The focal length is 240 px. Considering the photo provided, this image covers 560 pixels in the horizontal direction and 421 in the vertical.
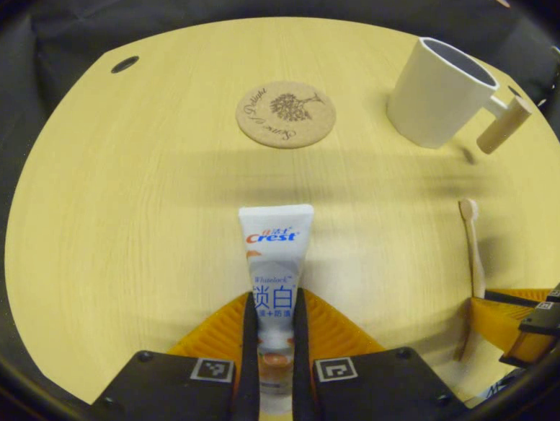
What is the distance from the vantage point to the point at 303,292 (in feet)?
0.434

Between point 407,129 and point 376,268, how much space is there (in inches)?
5.96

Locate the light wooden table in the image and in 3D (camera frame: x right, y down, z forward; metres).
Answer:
(131, 227), at (-0.131, 0.018, 0.174)

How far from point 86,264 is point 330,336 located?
222 mm

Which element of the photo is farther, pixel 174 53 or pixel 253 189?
pixel 174 53

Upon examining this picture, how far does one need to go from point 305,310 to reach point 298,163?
13.2 cm

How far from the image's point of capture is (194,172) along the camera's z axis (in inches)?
7.45

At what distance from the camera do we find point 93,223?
17.4 centimetres

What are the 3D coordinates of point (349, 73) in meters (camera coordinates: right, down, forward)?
(0.090, -0.194, 0.234)

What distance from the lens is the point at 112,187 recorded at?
0.186m

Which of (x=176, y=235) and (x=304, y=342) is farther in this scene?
(x=176, y=235)

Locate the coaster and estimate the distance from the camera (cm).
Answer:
[285,114], 20.5 cm

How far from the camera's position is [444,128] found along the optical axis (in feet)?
0.522

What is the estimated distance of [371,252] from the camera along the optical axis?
16.7cm

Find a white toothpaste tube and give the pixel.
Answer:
(275, 263)

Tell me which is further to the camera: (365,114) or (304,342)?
(365,114)

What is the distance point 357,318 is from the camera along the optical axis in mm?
152

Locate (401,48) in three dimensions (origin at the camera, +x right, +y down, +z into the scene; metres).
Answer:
(0.226, -0.326, 0.270)

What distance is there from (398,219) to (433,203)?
45 millimetres

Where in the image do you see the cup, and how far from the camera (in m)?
(441, 93), 0.127 m

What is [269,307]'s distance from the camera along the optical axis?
0.378 feet
